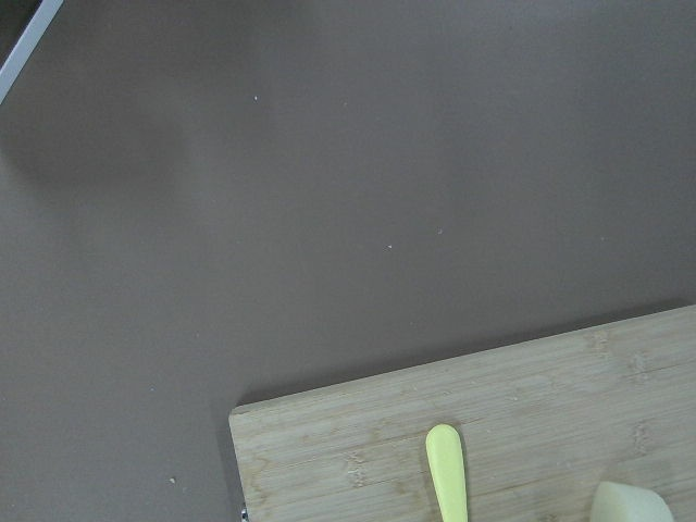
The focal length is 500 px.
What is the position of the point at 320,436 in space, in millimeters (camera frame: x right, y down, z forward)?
(-17, 107, 311)

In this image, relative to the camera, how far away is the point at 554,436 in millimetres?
322

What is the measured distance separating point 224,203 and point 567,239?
0.764 feet

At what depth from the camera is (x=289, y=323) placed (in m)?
0.331

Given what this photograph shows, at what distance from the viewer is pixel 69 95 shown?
328mm

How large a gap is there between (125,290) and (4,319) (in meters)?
0.077

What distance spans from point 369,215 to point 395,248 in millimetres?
28

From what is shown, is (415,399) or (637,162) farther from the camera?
(637,162)

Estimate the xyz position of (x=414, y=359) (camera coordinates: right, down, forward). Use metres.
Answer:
(0.044, 0.064, 0.334)

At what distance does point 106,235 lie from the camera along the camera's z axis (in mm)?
326

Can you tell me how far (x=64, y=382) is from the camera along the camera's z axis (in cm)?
32.0

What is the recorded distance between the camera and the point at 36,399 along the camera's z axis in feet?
1.044

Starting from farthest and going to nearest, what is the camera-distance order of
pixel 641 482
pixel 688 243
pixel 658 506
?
pixel 688 243
pixel 641 482
pixel 658 506

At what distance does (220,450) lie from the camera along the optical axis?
1.061ft

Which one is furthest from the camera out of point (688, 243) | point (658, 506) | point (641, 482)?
point (688, 243)

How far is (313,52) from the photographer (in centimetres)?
34.0

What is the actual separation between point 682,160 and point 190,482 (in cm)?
39.9

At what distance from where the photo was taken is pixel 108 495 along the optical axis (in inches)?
12.52

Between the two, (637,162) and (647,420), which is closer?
(647,420)

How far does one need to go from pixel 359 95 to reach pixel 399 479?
250 mm

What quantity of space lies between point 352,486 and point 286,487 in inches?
1.60

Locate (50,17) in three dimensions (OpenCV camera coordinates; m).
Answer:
(-0.194, -0.160, 0.326)
